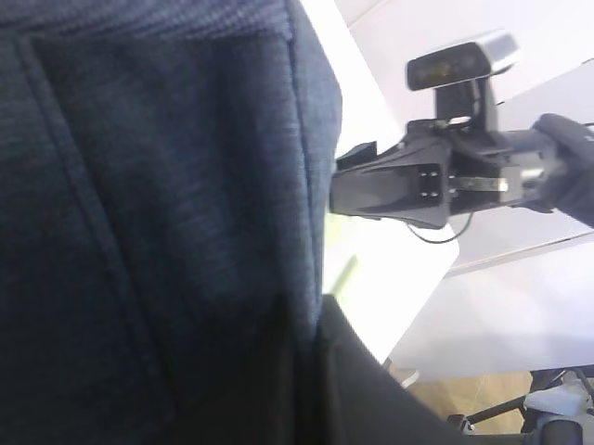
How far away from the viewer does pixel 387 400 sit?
0.07 m

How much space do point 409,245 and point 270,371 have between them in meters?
0.59

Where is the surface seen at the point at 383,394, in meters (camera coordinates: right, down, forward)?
(0.014, 0.030, 0.074)

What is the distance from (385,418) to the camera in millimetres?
67

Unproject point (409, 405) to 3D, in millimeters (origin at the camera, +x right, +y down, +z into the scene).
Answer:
(17, 31, 71)

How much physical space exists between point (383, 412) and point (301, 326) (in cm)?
3.5

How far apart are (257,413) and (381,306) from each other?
503 millimetres

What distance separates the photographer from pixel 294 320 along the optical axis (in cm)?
9.8

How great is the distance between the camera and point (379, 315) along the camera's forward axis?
543 mm

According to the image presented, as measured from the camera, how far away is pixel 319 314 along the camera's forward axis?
0.333 ft

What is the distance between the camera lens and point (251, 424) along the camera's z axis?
6.5 cm

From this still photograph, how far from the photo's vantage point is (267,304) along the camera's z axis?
4.11 inches

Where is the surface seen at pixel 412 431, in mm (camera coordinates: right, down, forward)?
(16, 31, 63)

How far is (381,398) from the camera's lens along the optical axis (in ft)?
0.24

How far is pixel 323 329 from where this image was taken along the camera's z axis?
0.10 metres
